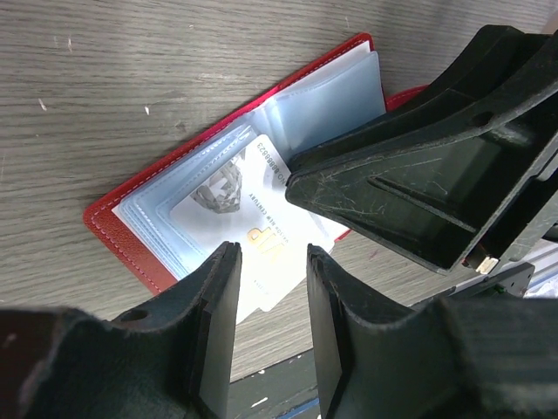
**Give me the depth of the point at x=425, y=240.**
160 mm

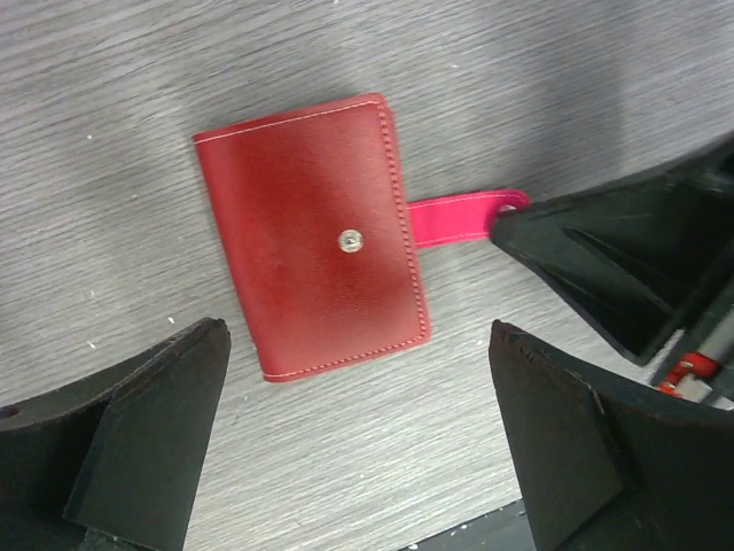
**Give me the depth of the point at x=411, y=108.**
186 mm

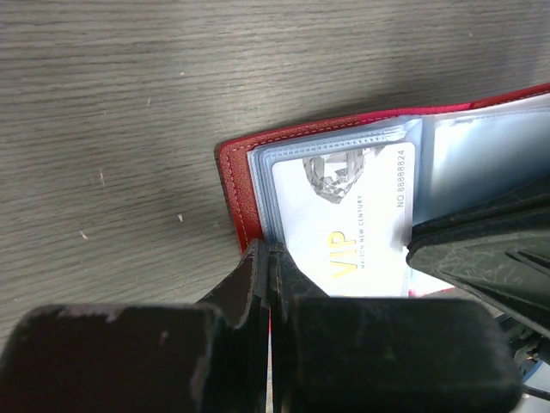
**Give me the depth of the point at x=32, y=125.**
101 mm

